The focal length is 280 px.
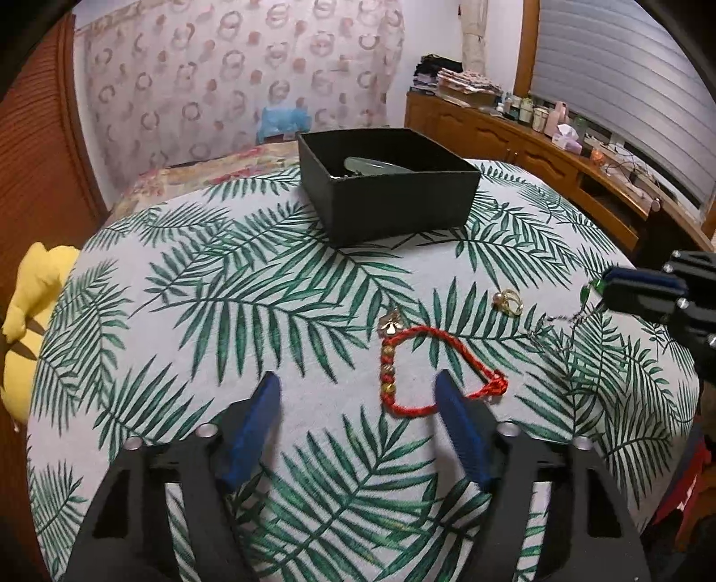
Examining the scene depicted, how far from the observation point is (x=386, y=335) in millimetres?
154

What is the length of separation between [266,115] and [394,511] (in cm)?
212.6

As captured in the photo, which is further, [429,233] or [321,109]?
[321,109]

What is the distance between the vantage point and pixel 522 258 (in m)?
0.210

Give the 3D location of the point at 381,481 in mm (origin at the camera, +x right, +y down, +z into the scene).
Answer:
(10, 79, 105)

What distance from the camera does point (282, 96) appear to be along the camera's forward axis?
4.822ft

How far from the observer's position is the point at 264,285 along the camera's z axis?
177mm

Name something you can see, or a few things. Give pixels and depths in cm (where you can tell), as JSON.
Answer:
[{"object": "table", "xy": [224, 314], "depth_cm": 16.0}, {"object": "small gold pendant", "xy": [390, 323], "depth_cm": 15.8}, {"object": "thin chain", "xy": [560, 319]}, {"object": "gold ring clasp", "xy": [509, 302]}]

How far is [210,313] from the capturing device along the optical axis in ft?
0.526

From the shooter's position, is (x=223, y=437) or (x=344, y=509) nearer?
(x=223, y=437)

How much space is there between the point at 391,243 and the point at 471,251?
0.222 feet

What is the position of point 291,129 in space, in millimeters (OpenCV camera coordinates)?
(-459, -1207, 1581)

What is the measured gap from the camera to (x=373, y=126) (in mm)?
1806

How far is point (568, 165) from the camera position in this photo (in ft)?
2.743

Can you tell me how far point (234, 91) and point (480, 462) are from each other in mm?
2115

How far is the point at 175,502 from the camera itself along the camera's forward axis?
85mm

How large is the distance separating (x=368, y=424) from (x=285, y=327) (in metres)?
0.073

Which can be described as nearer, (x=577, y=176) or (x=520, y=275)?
(x=520, y=275)
